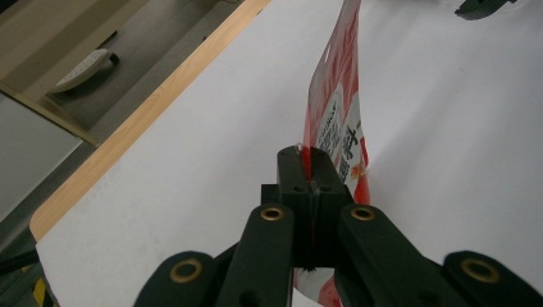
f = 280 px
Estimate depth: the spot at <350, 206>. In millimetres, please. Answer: 77 millimetres
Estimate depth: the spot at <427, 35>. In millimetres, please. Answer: 377 millimetres
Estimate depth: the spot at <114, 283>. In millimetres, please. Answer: 333 millimetres
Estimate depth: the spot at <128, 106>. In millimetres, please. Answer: 1491 millimetres
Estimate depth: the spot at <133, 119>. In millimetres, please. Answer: 499 millimetres
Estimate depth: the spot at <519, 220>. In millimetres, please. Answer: 247 millimetres
